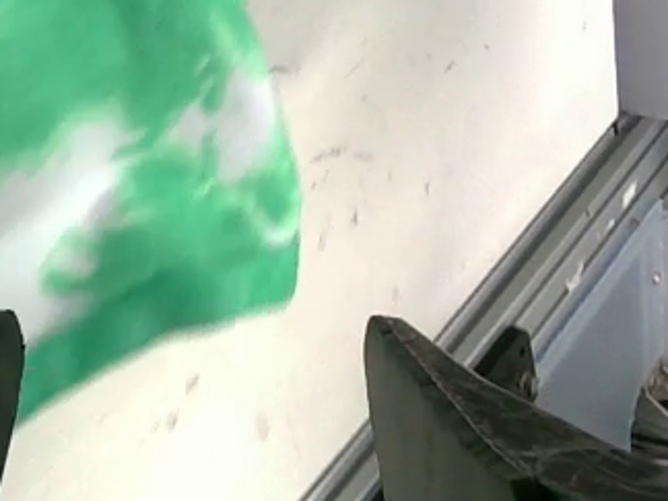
<question>Judging from the image, how far is pixel 196,135 from pixel 324,203?
(A) 87 millimeters
(B) 151 millimeters</question>
<answer>(B)</answer>
<question>Length of the straight line joining pixel 108,450 and pixel 50,17?
(A) 261 millimeters
(B) 168 millimeters</question>
<answer>(B)</answer>
<question>dist pixel 580,99 to pixel 168,306?
(A) 191 millimeters
(B) 354 millimeters</question>
<answer>(B)</answer>
<question>Depth estimate for pixel 108,450, please.
(A) 421 millimeters
(B) 277 millimeters
(C) 183 millimeters</question>
<answer>(B)</answer>
<question>Which one is more distant from the lens: pixel 50,17 or pixel 320,67?
(A) pixel 320,67
(B) pixel 50,17</question>
<answer>(A)</answer>
<question>Give me the depth of pixel 324,203.
(A) 3306 millimeters
(B) 331 millimeters
(C) 1535 millimeters
(D) 713 millimeters</question>
<answer>(B)</answer>
<question>Is pixel 196,135 nearer the camera than pixel 580,99, or is it the reverse?
(A) pixel 196,135
(B) pixel 580,99</question>
<answer>(A)</answer>
<question>please estimate depth for pixel 168,306
(A) 343 millimeters
(B) 192 millimeters</question>
<answer>(B)</answer>
